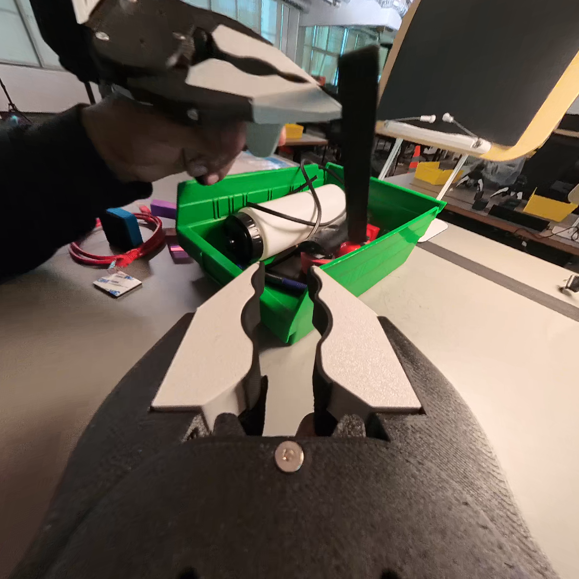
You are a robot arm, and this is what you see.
A string stretched from point (117, 334) to point (314, 133) would measure 5.756 meters.
Between the tabletop at (469, 329) and the black strap at (355, 141), the one closer to the camera is the black strap.
Relative to the camera, point (488, 167) sits at a depth of 1.926 meters.
The camera is separated from point (314, 133) by 4.952 meters.
